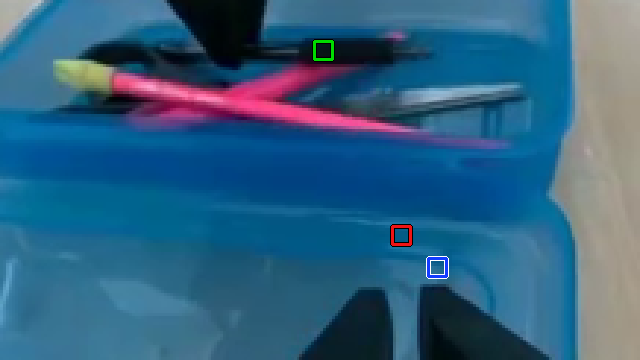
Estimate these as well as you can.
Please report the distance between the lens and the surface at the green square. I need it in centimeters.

approx. 30.5 centimetres

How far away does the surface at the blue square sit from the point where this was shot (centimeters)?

approx. 21.9 centimetres

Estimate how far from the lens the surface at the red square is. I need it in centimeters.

approx. 22.6 centimetres

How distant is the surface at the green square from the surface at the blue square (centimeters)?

approx. 12.3 centimetres

